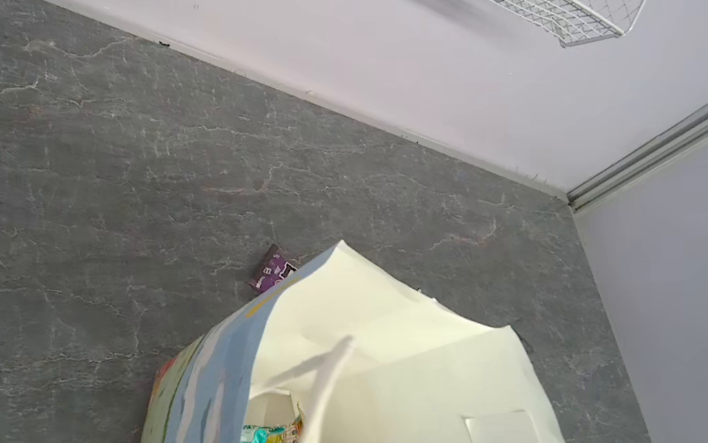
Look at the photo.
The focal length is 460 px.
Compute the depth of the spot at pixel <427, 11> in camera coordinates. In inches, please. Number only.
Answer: 25.3
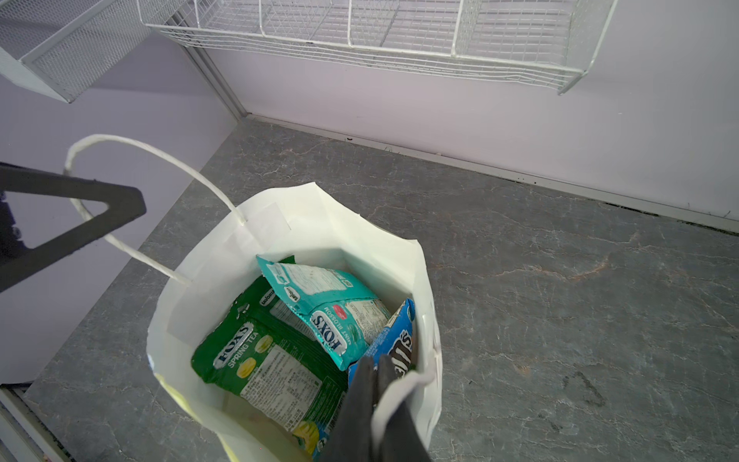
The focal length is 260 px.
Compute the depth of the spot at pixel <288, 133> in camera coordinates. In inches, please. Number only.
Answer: 26.9
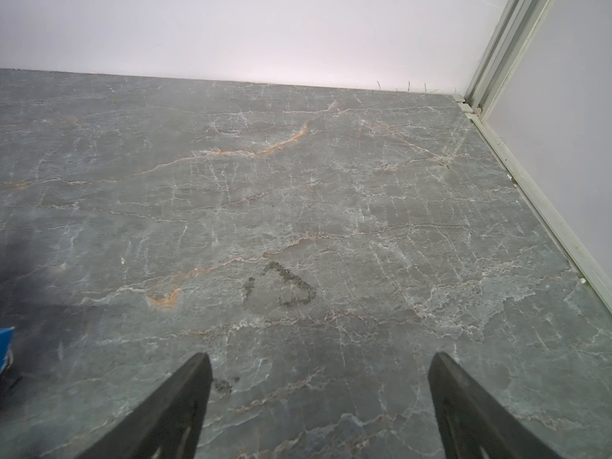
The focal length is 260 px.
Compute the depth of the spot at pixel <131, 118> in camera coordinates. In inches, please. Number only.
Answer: 12.0
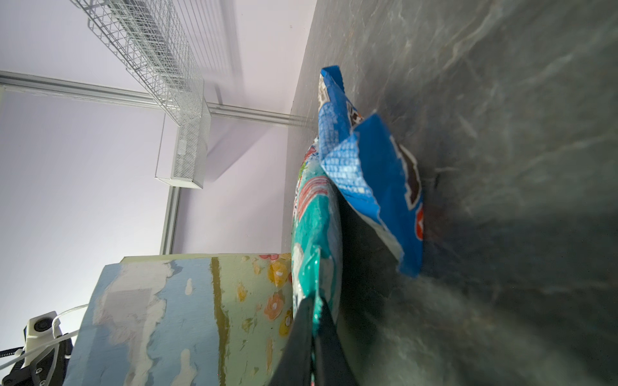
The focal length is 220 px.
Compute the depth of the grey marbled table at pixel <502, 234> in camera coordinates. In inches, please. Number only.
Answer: 2.3
